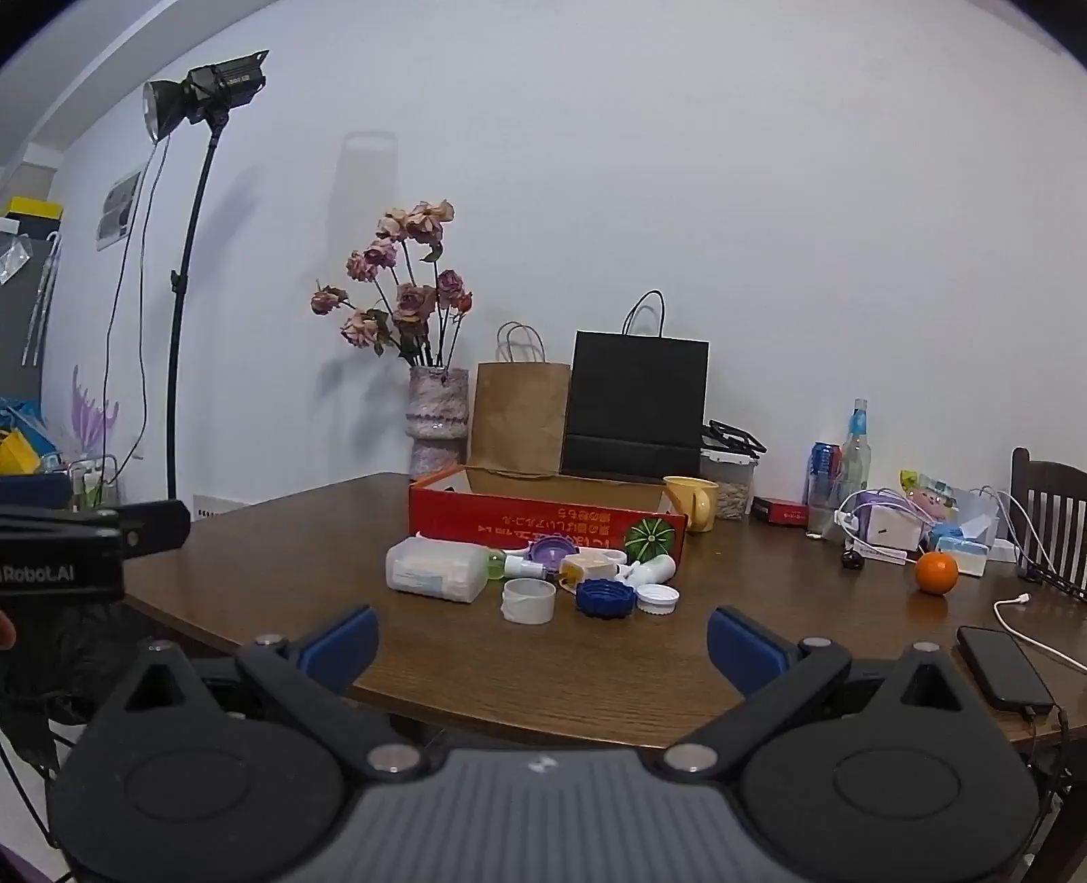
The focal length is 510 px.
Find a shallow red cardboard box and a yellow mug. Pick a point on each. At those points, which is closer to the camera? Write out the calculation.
Shallow red cardboard box: at (469, 504), depth ~ 59.0 cm
Yellow mug: at (696, 494), depth ~ 77.1 cm
Compare the depths: 59.0 < 77.1
Answer: shallow red cardboard box
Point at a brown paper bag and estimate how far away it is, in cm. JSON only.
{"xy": [518, 421], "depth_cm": 102.1}
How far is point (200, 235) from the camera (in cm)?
123.3
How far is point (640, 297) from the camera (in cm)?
99.3
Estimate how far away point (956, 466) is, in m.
0.871
